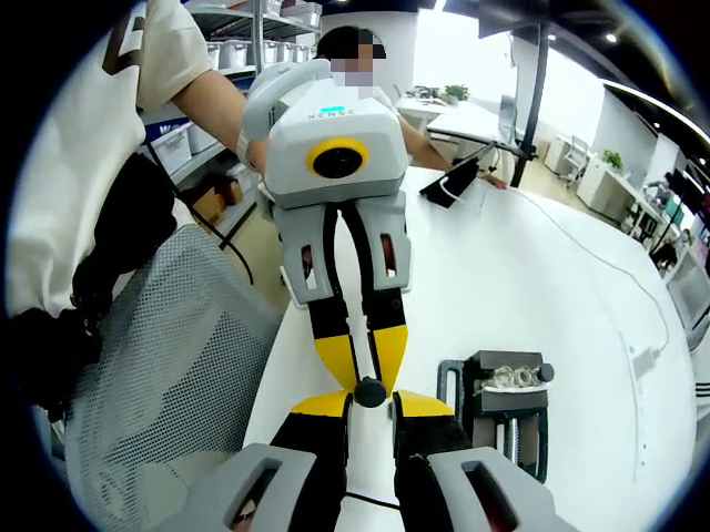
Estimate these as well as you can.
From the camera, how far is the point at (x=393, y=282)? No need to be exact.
139 mm.
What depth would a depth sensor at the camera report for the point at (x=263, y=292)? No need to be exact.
1271 mm.
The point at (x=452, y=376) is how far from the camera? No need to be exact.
222 mm.
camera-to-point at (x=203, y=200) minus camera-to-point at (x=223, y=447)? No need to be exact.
1059 mm.
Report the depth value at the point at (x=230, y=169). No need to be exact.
1568 mm.
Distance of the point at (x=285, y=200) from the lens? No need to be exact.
121 mm.
